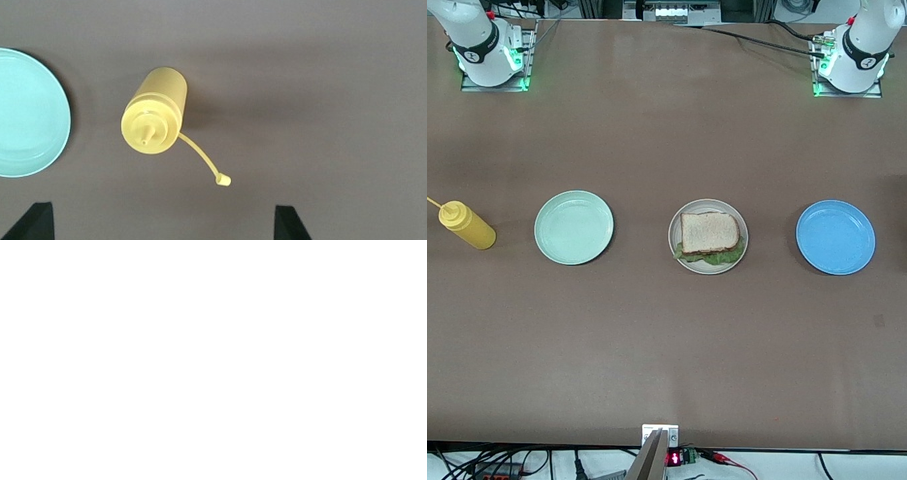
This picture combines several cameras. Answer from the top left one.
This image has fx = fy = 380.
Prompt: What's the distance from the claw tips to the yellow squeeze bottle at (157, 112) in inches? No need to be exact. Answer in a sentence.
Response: I'd put it at 9 inches.

